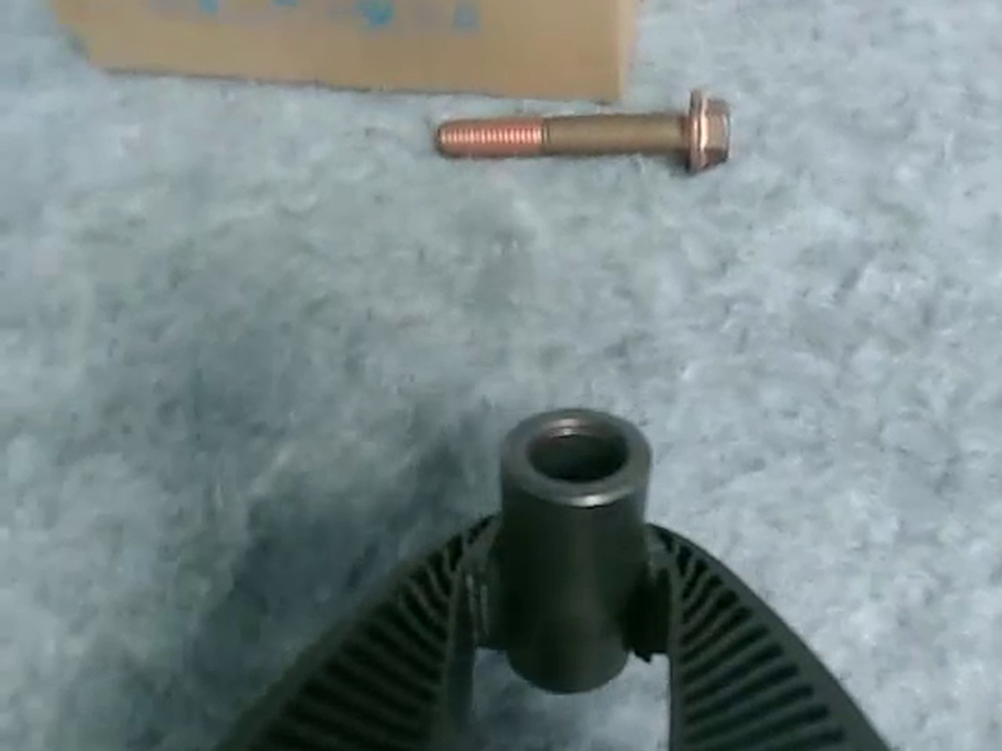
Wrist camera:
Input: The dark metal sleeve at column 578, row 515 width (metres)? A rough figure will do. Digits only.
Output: 0.02
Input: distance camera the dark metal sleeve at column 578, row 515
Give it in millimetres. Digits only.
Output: 105
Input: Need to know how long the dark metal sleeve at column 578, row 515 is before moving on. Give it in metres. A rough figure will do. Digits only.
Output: 0.04
